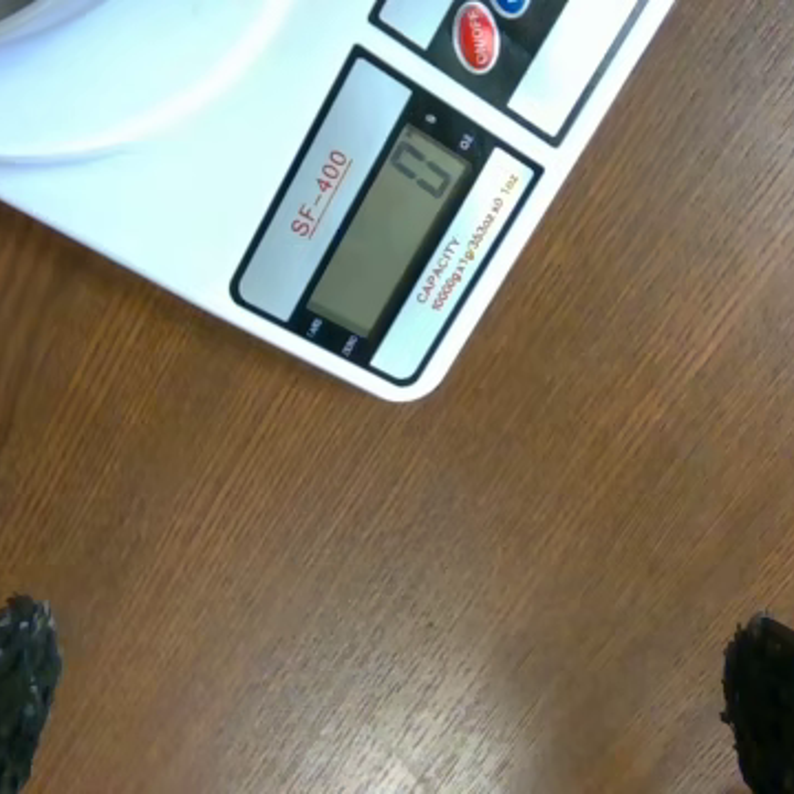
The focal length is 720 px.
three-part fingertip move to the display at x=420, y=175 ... right: 0.4 cm, then up: 4.3 cm, then forward: 11.4 cm
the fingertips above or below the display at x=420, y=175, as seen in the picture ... below
